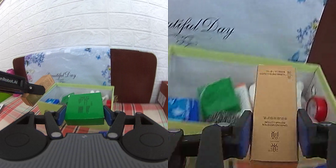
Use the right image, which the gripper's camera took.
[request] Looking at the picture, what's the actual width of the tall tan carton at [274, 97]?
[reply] Approx. 28 millimeters
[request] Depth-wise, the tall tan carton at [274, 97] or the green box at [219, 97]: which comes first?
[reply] The tall tan carton
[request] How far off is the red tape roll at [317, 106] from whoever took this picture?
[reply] Approx. 369 millimeters
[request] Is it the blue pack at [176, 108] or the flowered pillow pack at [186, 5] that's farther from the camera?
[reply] The flowered pillow pack
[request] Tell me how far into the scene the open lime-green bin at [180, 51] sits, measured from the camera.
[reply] Approx. 364 millimeters
